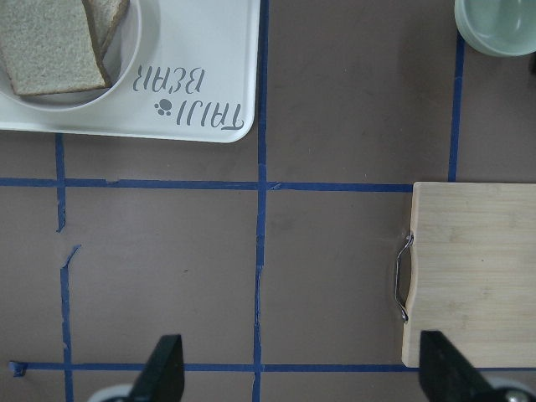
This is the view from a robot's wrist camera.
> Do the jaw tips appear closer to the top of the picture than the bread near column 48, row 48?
No
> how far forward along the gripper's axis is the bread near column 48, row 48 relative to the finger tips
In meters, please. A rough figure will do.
0.28 m
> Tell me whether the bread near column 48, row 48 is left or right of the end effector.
Left
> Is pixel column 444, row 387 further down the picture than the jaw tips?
Yes
